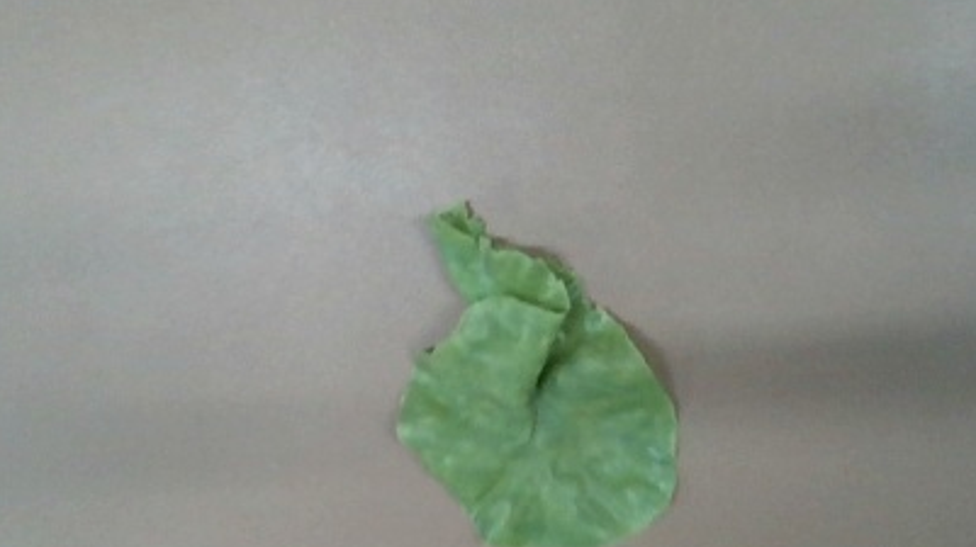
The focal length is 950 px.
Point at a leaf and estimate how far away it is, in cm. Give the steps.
Location: (543, 421)
Edges: (424, 467), (609, 314)
Span in pixels = √((609 - 424)² + (467 - 314)²) = 240 px
Actual span ≈ 10.1 cm
Depth = focal length × actual span / span in pixels = 950 × 10.1 / 240 = 40.0 cm
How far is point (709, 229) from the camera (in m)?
0.357
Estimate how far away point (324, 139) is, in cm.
38.4
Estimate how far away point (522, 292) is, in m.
0.370
